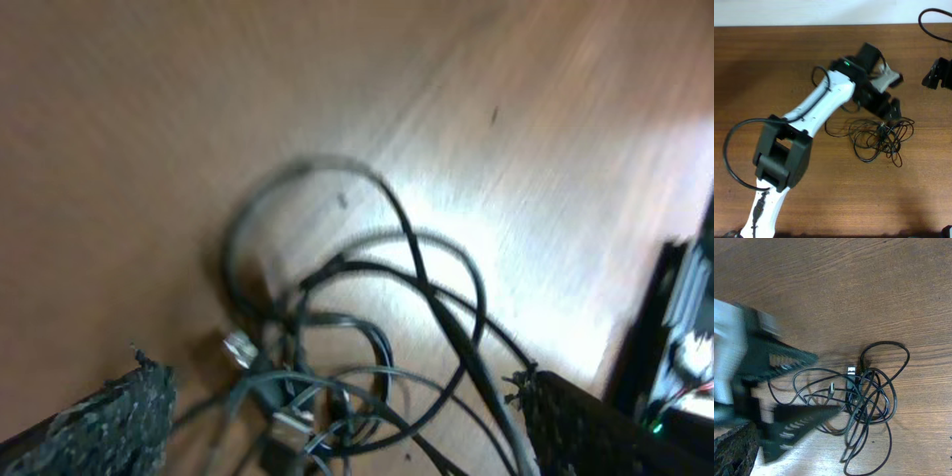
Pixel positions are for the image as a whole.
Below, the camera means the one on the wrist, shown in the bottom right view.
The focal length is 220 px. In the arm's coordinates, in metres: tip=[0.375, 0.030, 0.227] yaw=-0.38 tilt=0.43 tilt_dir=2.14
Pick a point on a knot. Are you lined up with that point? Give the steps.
Knot: at (864, 396)
Going straight down, the gripper lands at: (916, 352)
Offset right in the image ≈ -0.079 m
Offset up in the image ≈ -0.079 m
Image right, in the arm's axes = (cos(yaw), sin(yaw)) = (cos(-0.38), sin(-0.38)) = (0.929, -0.371)
Image up, in the arm's axes = (-sin(yaw), cos(yaw)) = (0.371, 0.929)
Move = offset right × image right + offset up × image up = -0.079 × (0.929, -0.371) + (-0.079) × (0.371, 0.929) = (-0.103, -0.044) m
Target = tip + move = (0.375, 0.030) + (-0.103, -0.044) = (0.272, -0.014) m
Length of the move = √((-0.103)² + (-0.044)²) = 0.112 m
Lined up (within 0.02 m)? 0.112 ≥ 0.02, so no
